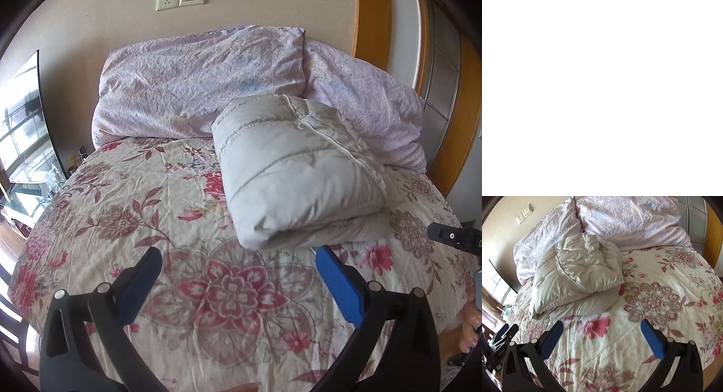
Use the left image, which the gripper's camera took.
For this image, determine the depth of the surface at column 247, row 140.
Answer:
About 246 millimetres.
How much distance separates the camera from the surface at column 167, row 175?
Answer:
I'd estimate 334 millimetres.
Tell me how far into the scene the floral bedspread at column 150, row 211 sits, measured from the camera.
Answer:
Somewhere near 266 millimetres.
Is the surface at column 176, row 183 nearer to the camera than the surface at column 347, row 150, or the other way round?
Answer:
The surface at column 347, row 150 is the nearer one.
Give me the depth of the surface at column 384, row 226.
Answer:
Looks like 233 millimetres.
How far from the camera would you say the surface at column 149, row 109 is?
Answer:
The depth is 406 millimetres.
